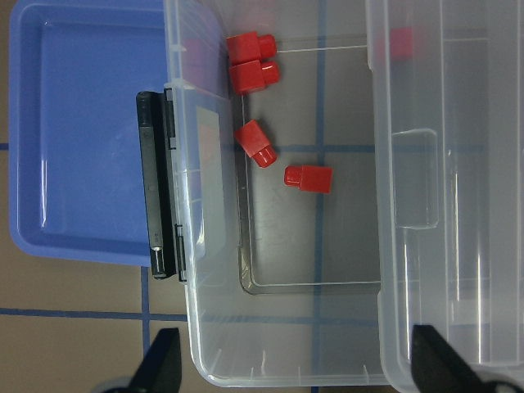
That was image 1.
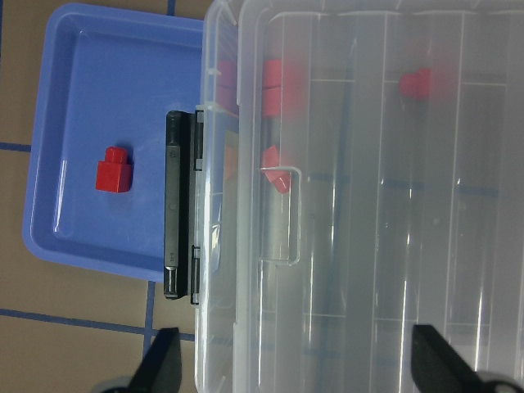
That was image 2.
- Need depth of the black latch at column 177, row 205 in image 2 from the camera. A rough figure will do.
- Estimated at 35 cm.
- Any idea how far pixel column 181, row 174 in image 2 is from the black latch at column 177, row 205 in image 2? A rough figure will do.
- My estimate is 3 cm.
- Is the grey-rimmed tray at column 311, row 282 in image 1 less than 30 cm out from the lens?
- No.
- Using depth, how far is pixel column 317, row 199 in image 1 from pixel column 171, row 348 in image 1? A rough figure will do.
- I get 38 cm.
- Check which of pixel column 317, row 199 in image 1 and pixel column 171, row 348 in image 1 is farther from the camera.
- Pixel column 317, row 199 in image 1 is farther.
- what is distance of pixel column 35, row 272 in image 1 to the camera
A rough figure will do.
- Looks like 53 cm.
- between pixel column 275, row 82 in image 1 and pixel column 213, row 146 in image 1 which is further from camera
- Pixel column 275, row 82 in image 1 is more distant.
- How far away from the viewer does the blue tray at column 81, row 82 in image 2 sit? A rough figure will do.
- It's roughly 50 cm from the lens.
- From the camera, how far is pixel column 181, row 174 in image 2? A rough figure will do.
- 35 cm, roughly.
